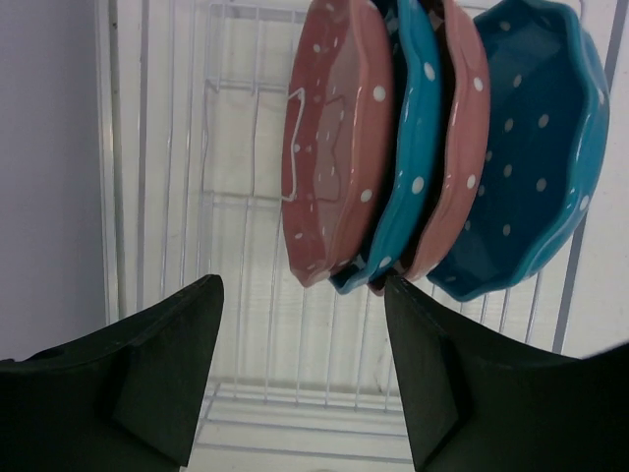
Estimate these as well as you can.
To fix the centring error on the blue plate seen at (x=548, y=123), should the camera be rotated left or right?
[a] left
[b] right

[b] right

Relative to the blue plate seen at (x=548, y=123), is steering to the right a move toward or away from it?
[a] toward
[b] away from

[a] toward

